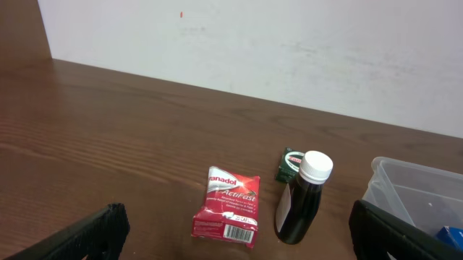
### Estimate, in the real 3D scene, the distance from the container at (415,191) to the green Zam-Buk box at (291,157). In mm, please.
161 millimeters.

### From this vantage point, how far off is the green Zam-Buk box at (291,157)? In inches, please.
14.7 inches.

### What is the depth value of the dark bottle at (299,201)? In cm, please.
24.0 centimeters.

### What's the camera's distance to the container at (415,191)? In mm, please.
286 millimeters.

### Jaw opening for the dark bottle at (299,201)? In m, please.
0.040 meters.

